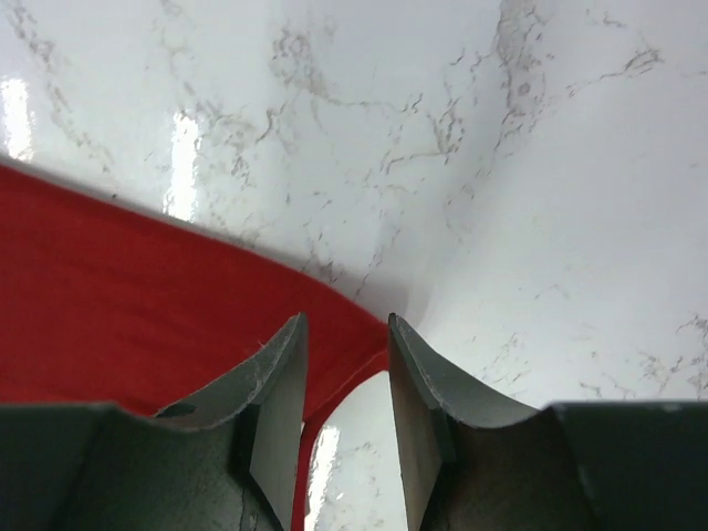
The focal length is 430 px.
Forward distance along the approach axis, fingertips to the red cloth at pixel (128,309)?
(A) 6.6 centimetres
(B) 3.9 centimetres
B

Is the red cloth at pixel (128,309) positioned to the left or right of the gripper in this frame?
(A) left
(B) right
A

